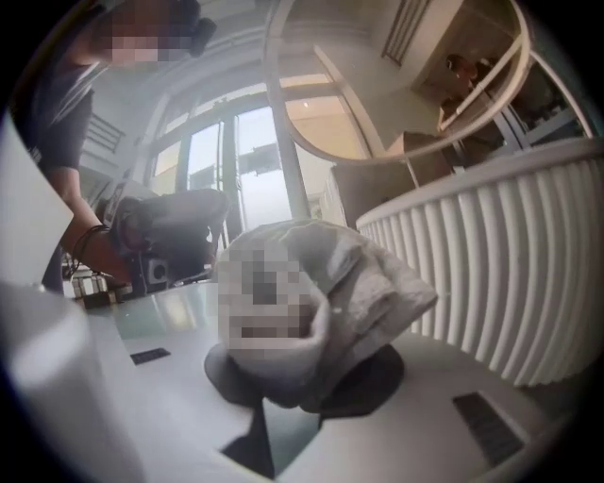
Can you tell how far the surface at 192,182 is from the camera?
5.2 feet
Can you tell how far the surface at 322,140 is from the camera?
5.3 feet
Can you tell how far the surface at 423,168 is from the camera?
1.7 feet
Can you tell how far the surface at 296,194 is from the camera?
5.0 feet
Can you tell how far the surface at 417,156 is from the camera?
1.3 feet
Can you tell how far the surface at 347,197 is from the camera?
1.7 feet
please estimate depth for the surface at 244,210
5.0 feet
